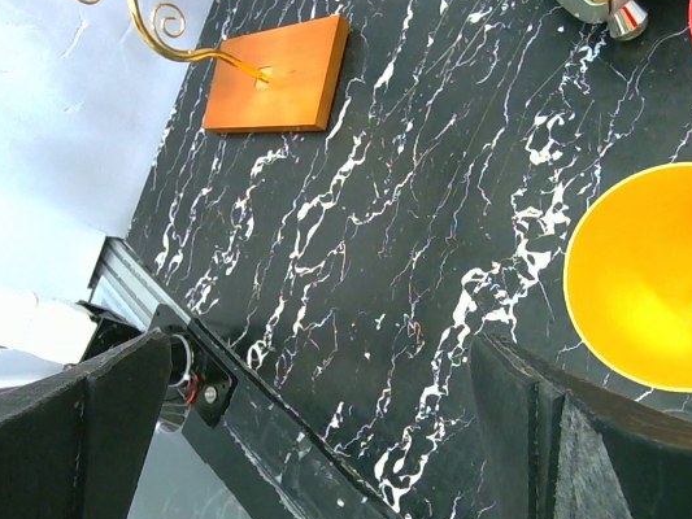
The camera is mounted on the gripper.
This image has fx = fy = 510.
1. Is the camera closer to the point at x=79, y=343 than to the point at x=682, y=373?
no
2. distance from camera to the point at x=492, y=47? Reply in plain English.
The estimated depth of the point at x=492, y=47 from the camera is 44.2 cm.
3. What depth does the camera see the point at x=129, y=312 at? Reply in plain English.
From where the picture was taken, the point at x=129, y=312 is about 76.4 cm away.
